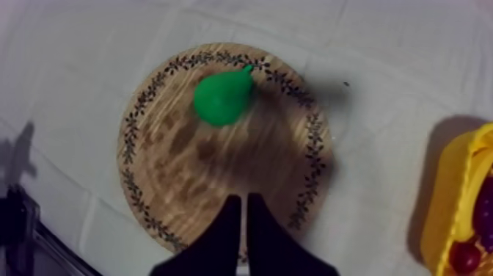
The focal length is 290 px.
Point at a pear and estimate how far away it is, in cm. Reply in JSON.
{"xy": [222, 95], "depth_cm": 33.4}
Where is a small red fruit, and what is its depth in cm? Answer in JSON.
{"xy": [465, 257], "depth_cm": 28.7}
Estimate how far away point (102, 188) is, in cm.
41.4
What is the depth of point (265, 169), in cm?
37.0
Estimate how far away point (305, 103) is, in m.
0.361
